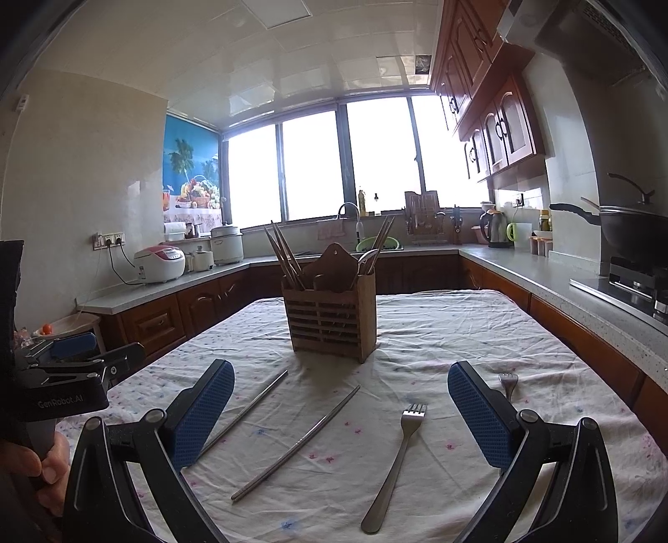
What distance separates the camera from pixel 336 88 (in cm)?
184.1

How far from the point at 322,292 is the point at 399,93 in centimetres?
242.1

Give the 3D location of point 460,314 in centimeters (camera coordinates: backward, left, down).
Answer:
(-54.0, -27.6, 6.4)

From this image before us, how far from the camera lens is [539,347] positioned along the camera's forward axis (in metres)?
0.327

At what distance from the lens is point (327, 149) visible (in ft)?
7.237

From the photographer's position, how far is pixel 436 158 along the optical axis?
1994 mm

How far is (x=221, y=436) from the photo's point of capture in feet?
0.769

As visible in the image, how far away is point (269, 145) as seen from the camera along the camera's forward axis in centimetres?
230.2

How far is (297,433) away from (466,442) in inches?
6.98

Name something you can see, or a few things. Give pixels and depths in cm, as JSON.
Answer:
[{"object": "wooden utensil holder", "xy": [330, 324], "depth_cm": 41.1}, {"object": "flowered tabletop", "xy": [480, 334], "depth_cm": 42.4}]

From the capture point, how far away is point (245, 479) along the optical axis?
6.95 inches

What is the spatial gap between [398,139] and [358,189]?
0.622 metres

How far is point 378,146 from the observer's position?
2.100 m

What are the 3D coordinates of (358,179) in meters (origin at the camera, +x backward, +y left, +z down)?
(-2.207, -0.176, -0.981)

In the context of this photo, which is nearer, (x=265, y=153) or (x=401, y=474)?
(x=401, y=474)

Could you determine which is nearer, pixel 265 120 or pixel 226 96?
pixel 226 96

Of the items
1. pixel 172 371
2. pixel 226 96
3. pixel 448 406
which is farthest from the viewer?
pixel 226 96

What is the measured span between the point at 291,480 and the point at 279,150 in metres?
2.669
